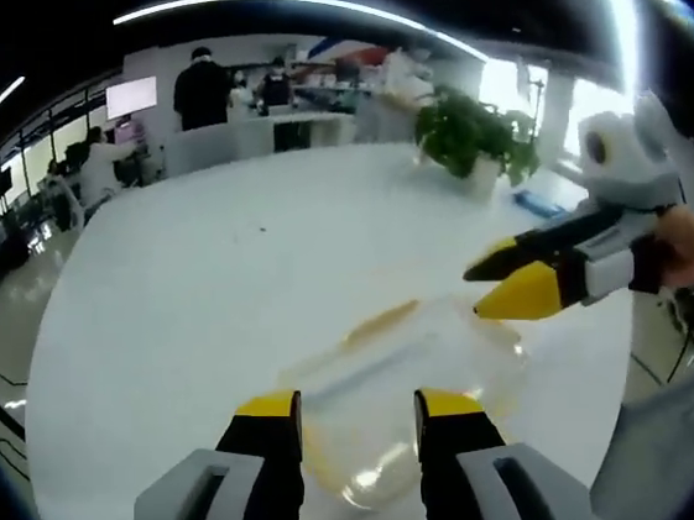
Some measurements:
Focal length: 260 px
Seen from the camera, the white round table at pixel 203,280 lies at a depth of 333 mm.
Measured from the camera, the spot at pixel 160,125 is 2340 mm away.
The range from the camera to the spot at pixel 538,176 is 1075 mm.
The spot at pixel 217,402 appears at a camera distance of 194 mm.
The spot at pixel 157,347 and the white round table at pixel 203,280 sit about 123 mm from each other.
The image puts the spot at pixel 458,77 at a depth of 3727 mm.
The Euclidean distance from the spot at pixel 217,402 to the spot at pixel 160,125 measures 3603 mm.
